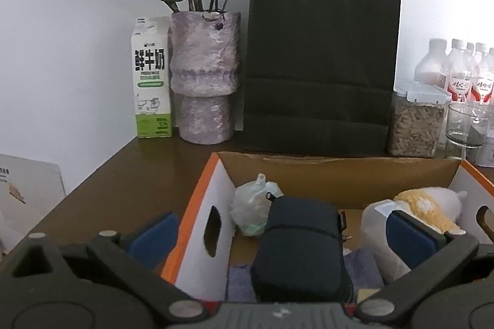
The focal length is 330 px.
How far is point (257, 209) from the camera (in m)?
0.324
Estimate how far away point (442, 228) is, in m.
0.285
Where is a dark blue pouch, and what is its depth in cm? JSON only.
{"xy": [301, 247], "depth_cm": 24.9}
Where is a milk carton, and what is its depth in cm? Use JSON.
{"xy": [151, 78], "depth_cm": 57.3}
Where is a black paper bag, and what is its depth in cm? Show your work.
Pixel: (320, 54)
Endpoints: (248, 30), (397, 43)
Span in pixels = sqrt((397 - 248)**2 + (43 - 30)**2) = 150 px
Actual span ~ 24.6 cm
Distance = focal length * actual span / span in pixels = 330 * 24.6 / 150 = 54.1 cm
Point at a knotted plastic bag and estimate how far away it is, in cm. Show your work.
Pixel: (253, 203)
Endpoints: (239, 229), (265, 179)
Span in pixels = sqrt((265 - 239)**2 + (229 - 179)**2) = 56 px
Actual span ~ 5.9 cm
Distance = focal length * actual span / span in pixels = 330 * 5.9 / 56 = 34.8 cm
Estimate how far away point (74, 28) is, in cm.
64.3
